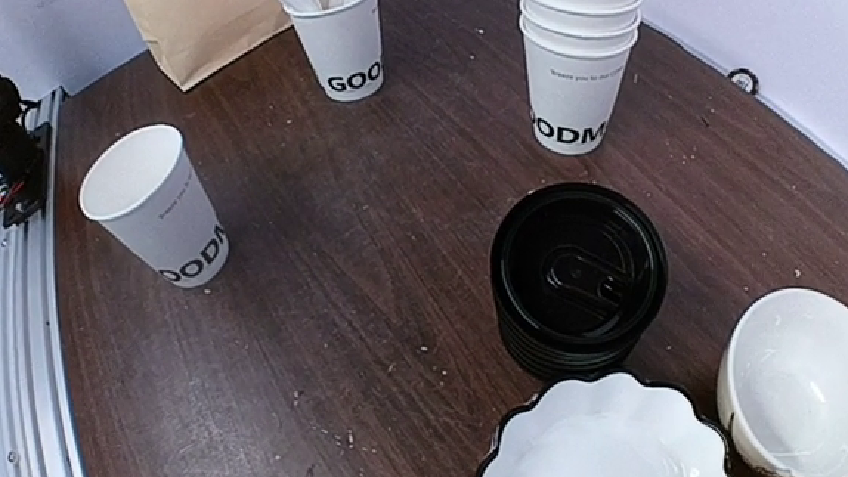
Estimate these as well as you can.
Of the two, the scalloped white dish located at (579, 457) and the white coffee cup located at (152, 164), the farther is the white coffee cup.
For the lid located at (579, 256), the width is 89 mm.
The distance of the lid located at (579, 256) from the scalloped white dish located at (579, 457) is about 114 mm.
